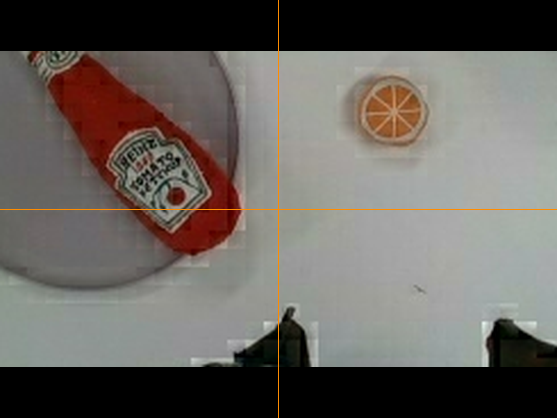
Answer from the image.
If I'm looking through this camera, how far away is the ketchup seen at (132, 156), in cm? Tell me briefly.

Approximately 47.9 centimeters.

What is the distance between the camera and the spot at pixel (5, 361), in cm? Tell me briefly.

53.7 centimeters.

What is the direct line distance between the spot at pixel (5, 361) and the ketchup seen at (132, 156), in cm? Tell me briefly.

Roughly 19.8 centimeters in a straight line.

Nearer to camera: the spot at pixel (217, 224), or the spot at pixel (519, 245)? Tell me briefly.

The spot at pixel (217, 224).

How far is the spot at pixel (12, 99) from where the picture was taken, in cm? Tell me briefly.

About 52.3 centimeters from the camera.

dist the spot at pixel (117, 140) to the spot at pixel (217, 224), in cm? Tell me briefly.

About 9.0 centimeters.

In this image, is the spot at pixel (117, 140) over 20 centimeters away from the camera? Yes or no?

yes

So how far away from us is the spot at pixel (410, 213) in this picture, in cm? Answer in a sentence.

It's 55.6 centimeters away.

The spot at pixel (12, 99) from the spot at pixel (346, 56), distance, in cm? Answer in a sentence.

My estimate is 25.5 centimeters.

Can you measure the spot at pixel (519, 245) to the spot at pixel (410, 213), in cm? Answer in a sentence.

They're about 9.1 centimeters apart.

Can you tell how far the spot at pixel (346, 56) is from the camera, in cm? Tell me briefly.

54.9 centimeters.

